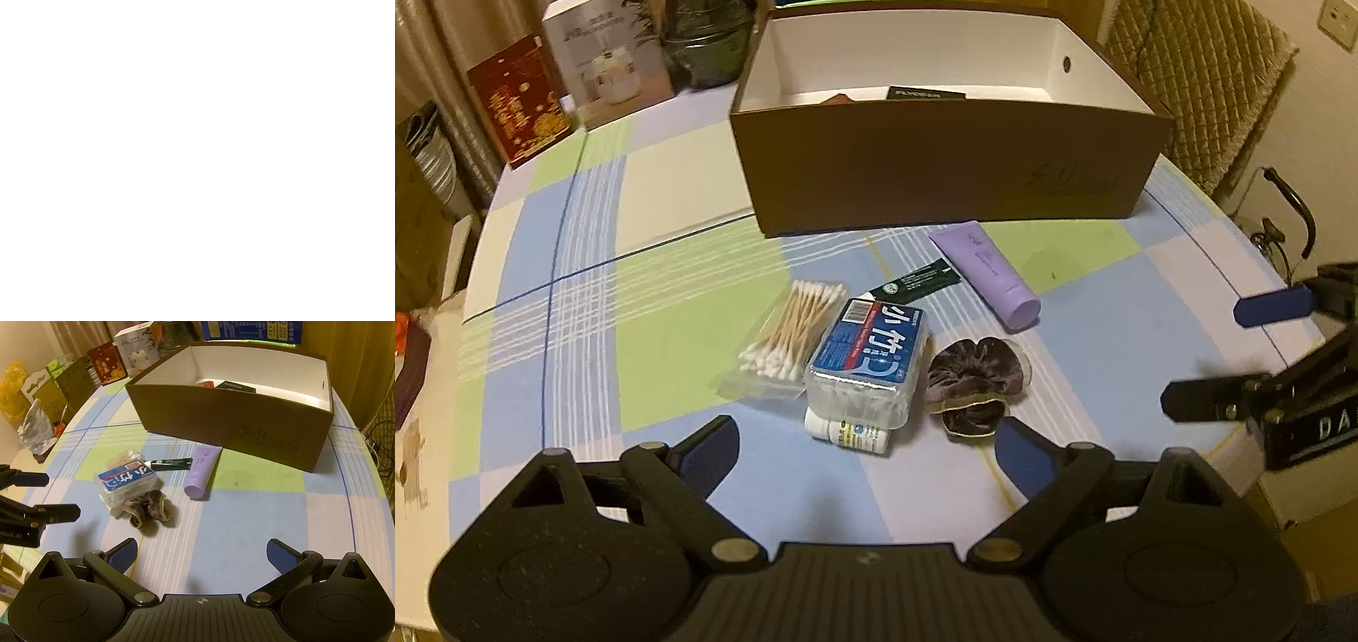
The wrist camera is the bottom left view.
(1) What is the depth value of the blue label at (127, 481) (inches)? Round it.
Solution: Somewhere near 11 in.
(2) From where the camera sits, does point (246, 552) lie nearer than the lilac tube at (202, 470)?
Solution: yes
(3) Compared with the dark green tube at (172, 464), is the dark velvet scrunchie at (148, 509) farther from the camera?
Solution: no
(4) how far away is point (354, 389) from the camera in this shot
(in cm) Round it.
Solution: 61 cm.
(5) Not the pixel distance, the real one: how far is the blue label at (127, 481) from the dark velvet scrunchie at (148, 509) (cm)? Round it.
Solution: Roughly 5 cm.
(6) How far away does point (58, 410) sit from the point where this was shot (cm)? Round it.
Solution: About 101 cm from the camera.
